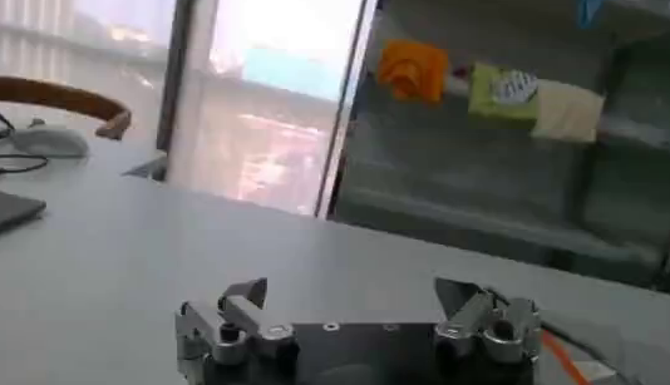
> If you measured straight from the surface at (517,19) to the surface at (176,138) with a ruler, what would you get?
About 1.40 m apart.
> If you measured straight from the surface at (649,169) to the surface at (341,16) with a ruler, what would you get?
About 1.18 m apart.
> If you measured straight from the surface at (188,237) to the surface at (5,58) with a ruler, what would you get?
About 1.79 m apart.
